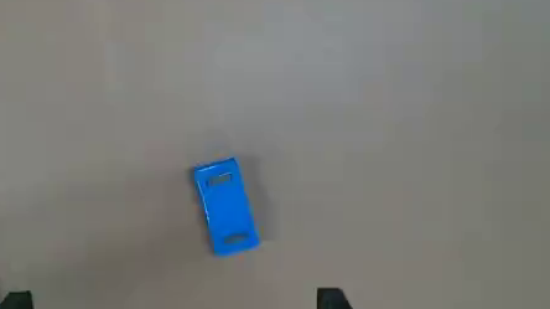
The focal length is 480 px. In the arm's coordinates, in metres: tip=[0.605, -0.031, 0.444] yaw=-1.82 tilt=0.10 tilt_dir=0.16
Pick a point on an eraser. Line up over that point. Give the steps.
Eraser: pixel (226, 207)
Spot straight below the gripper: (214, 163)
Offset right in the image ≈ 0.014 m
Offset up in the image ≈ -0.051 m
Image right, in the arm's axes = (cos(yaw), sin(yaw)) = (cos(-1.82), sin(-1.82)) = (-0.247, -0.969)
Image up, in the arm's axes = (-sin(yaw), cos(yaw)) = (0.969, -0.247)
Move = offset right * image right + offset up * image up = 0.014 * (-0.247, -0.969) + (-0.051) * (0.969, -0.247) = (-0.053, -0.001) m
New position = tip + move = (0.605, -0.031) + (-0.053, -0.001) = (0.552, -0.032) m
Length of the move = sqrt((-0.053)^2 + (-0.001)^2) = 0.053 m
Lined up before the move (within 0.02 m)? 0.053 >= 0.02, so no
